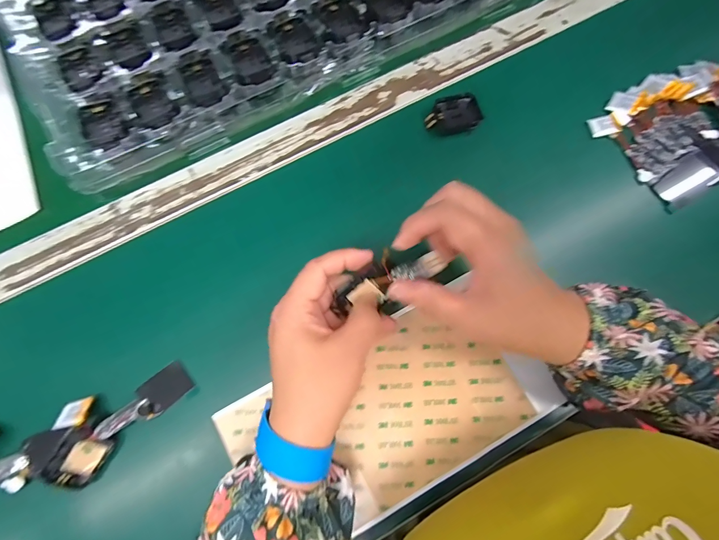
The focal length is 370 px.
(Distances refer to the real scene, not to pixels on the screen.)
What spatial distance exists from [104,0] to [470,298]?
1.415 ft

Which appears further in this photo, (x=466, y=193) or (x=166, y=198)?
(x=166, y=198)

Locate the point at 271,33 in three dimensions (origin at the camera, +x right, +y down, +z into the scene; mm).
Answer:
(-80, -217, 336)

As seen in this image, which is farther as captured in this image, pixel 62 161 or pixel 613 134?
pixel 613 134

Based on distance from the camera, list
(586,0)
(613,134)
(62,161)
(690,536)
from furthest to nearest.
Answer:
1. (586,0)
2. (613,134)
3. (62,161)
4. (690,536)

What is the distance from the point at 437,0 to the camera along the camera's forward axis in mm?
348

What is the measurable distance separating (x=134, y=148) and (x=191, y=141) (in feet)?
0.153

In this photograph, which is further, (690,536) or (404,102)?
(404,102)

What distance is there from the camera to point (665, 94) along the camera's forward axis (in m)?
0.339

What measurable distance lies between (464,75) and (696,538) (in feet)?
1.232

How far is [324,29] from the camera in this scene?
0.334 metres

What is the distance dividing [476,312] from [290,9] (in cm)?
32.4

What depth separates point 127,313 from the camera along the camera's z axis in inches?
14.91

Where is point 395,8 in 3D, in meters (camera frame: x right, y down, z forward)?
(0.033, -0.242, 0.339)

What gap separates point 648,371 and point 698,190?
0.197 meters

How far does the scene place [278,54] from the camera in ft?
1.089

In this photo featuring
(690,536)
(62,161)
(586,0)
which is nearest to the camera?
(690,536)

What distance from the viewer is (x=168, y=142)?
32.7cm

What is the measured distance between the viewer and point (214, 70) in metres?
0.328

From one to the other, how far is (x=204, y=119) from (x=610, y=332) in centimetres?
35.6

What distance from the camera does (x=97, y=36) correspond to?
1.106ft

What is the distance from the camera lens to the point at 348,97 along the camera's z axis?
13.98 inches

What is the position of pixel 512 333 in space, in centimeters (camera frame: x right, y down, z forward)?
(9.1, 3.8, 21.7)
